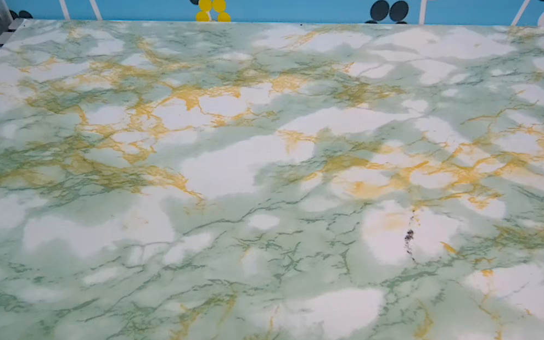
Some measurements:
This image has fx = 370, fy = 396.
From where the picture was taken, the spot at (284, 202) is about 23.0 centimeters away.
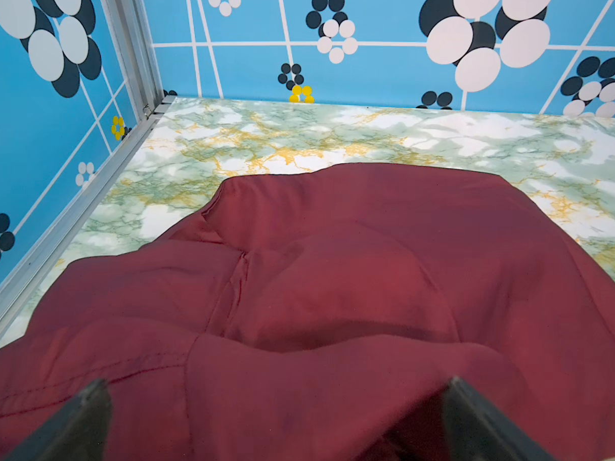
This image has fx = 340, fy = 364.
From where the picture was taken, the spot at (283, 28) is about 44.3 centimeters away.
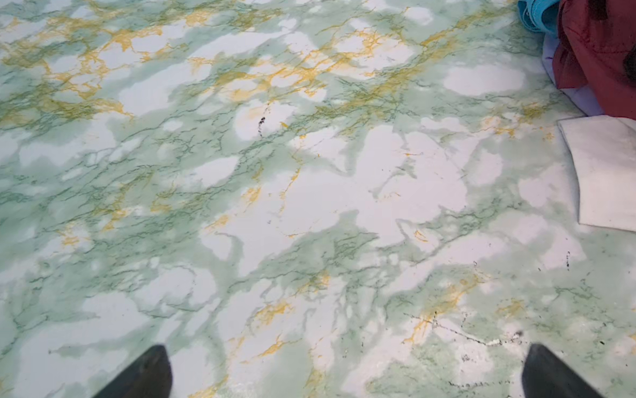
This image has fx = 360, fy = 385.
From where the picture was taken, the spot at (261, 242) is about 30.4 centimeters away.
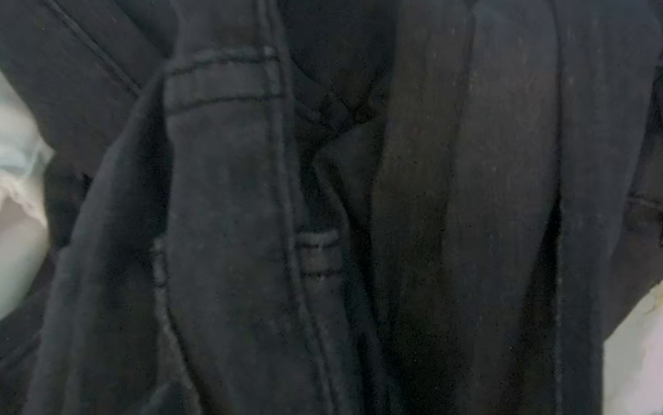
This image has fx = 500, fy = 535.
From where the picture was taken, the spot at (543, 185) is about 11.2 centimeters away.
